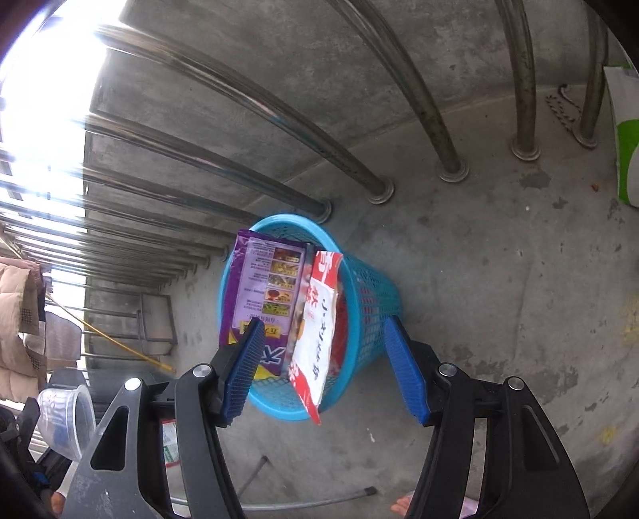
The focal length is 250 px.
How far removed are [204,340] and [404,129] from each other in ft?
3.280

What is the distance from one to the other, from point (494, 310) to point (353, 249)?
0.312m

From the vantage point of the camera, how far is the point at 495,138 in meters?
0.350

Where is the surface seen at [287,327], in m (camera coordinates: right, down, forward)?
(-0.050, 0.082, 0.312)

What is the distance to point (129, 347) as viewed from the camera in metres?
1.042

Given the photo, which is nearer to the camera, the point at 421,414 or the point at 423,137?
the point at 421,414

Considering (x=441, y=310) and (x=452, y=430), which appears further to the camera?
(x=441, y=310)

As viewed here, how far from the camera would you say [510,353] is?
0.306 metres

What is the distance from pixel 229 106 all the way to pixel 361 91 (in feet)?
0.841

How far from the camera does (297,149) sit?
1.747ft

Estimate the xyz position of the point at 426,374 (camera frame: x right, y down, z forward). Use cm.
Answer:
(3.5, 3.8, 7.4)

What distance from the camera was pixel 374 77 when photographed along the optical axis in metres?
0.349

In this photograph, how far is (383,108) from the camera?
42.6cm

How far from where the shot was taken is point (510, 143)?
32.8 centimetres

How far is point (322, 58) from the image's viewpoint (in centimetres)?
30.6

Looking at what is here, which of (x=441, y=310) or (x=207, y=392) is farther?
(x=441, y=310)

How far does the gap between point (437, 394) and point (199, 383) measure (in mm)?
77
